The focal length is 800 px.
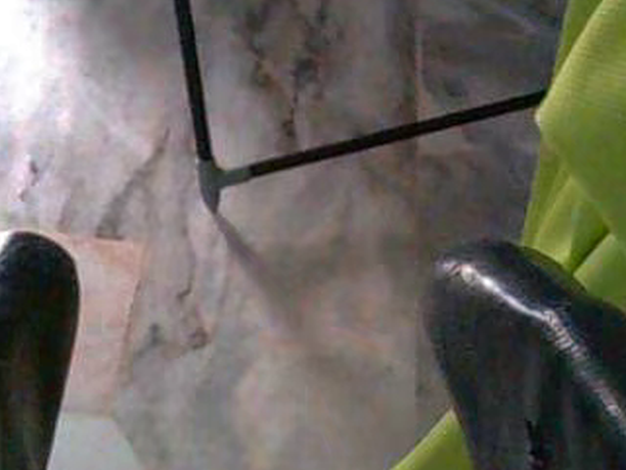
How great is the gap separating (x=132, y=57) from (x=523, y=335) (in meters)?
0.993

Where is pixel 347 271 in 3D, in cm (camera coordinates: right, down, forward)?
(3.5, 3.9, 87.1)

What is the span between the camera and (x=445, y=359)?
0.105m

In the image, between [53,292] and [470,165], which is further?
[470,165]

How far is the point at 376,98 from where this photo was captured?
1003 millimetres

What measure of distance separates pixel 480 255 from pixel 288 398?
711 millimetres

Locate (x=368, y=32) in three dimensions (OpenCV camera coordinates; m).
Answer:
(0.071, -0.268, 1.067)

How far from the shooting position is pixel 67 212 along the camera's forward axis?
875mm

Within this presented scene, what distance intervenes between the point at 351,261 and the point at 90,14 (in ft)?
1.652

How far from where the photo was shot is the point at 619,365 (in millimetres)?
72

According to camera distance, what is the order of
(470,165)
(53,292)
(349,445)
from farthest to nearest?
(470,165), (349,445), (53,292)

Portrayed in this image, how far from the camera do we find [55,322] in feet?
0.296

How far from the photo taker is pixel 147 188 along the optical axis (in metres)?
0.901

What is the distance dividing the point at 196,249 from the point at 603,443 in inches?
32.01

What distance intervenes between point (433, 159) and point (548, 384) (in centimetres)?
90.2

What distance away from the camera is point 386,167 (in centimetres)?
95.1

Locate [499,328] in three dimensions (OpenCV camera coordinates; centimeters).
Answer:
(1.9, 1.0, 8.7)

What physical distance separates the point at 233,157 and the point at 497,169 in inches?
12.19

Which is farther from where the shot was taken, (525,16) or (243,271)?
(525,16)

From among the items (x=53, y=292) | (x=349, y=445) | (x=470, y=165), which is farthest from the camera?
(x=470, y=165)

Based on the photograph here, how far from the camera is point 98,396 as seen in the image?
767mm

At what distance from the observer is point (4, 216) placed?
0.864 m

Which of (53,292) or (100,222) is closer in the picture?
(53,292)
